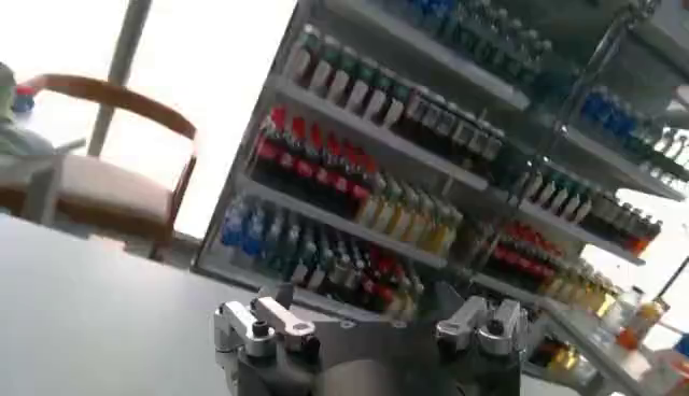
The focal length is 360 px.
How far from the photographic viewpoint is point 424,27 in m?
1.24

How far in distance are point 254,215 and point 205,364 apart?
99.4 cm

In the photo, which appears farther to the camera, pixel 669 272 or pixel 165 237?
pixel 669 272

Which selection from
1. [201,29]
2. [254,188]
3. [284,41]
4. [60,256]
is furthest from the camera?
[201,29]

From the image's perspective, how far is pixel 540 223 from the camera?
1794 millimetres

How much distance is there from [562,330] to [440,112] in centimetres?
93.2

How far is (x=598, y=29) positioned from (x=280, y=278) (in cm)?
149.6

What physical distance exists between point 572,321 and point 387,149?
39.08 inches

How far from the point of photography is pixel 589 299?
1.68 meters

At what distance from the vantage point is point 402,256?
5.270 feet

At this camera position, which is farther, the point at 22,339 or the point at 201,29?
the point at 201,29

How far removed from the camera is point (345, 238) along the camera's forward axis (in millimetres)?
1562

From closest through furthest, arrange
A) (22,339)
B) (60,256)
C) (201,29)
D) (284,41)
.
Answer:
(22,339) → (60,256) → (284,41) → (201,29)

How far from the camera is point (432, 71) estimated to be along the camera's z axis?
54.11 inches

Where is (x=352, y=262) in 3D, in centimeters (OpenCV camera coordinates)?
(2.8, 23.8, 142.3)

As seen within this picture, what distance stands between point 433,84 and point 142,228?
1230 mm

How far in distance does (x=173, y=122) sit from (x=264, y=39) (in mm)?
556

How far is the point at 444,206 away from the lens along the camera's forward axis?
4.739 feet

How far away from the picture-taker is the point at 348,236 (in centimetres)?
157.9

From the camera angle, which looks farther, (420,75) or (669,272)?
(669,272)

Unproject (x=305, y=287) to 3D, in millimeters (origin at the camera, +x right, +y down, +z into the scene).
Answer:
(-157, 333, 1389)

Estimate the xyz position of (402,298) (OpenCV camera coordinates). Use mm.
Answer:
(236, 401, 1483)

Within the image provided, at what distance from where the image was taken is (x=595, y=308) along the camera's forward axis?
171.0 cm
